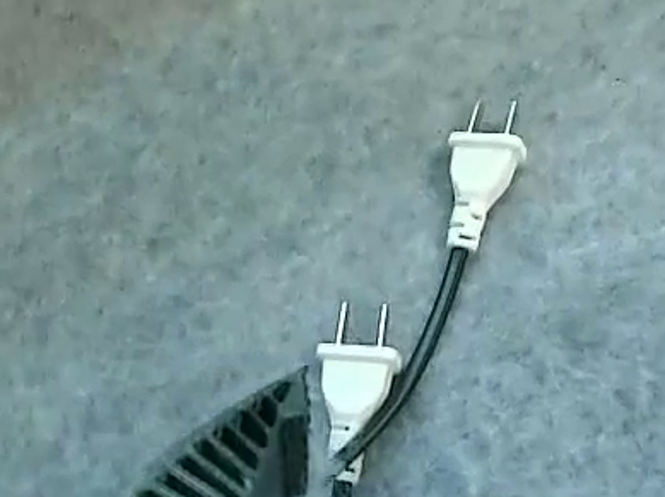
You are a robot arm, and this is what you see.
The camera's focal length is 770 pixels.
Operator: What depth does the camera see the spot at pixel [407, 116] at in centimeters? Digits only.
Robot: 30.1
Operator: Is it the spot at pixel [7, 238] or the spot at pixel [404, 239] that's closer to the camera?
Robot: spot at pixel [404, 239]
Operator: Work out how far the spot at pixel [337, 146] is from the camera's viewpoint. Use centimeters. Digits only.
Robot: 30.2
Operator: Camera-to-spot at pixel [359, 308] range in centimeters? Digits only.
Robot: 26.3
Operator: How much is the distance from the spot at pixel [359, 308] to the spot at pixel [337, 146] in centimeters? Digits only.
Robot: 7.2
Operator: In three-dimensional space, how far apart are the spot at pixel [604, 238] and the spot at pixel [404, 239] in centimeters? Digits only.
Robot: 6.7
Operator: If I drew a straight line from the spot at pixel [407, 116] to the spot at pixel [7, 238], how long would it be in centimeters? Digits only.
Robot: 16.8
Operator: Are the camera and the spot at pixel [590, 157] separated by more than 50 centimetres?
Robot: nope
